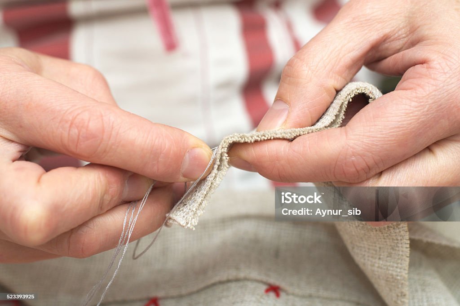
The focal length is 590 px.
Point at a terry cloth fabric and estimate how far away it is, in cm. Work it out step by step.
Pixel: (221, 155)
Edges: (168, 214), (368, 83)
Size in the image = √((368 - 168)² + (214 - 83)²) = 239 px
Actual size ≈ 9.5 cm
Distance from the camera = focal length × actual size / size in the image = 590 × 9.5 / 239 = 23.5 cm
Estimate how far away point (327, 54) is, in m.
0.24
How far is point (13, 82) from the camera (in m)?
0.22
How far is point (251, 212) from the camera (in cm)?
29.7
